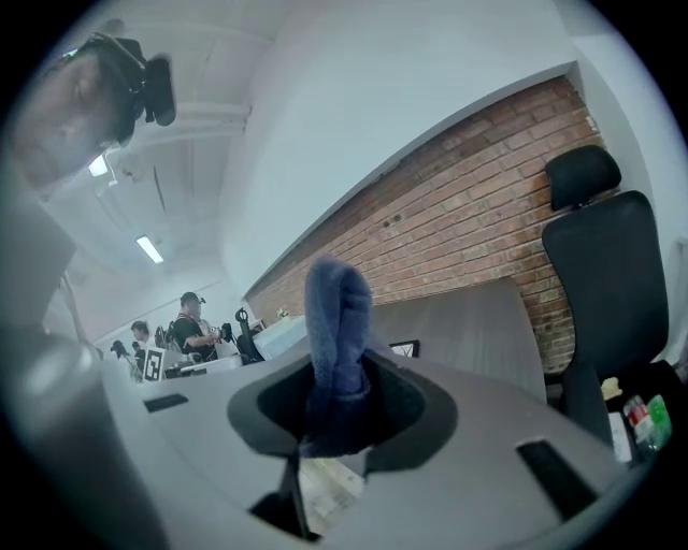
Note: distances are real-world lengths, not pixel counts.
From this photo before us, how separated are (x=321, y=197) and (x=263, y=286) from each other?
6.847ft

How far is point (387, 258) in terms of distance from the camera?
91.0cm

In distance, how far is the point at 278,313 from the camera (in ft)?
6.168

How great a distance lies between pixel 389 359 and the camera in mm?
84

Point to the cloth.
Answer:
(335, 322)

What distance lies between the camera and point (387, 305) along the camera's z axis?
968 millimetres

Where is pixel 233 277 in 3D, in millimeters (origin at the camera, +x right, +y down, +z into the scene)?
(-2528, 148, 3313)

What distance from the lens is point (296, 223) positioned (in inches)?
44.32

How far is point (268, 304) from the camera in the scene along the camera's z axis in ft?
8.762

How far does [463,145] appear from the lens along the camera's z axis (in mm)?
474

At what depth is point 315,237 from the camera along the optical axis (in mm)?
1247

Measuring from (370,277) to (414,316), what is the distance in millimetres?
411

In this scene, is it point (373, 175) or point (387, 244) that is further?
point (387, 244)

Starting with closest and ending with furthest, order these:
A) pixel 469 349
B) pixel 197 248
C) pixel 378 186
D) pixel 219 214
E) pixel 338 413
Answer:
1. pixel 338 413
2. pixel 469 349
3. pixel 378 186
4. pixel 219 214
5. pixel 197 248

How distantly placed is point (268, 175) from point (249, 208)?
0.596 m

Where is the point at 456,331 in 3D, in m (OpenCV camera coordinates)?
(0.371, 0.199, 0.456)

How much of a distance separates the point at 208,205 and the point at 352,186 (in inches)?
123.96

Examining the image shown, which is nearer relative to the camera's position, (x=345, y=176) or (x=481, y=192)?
(x=481, y=192)
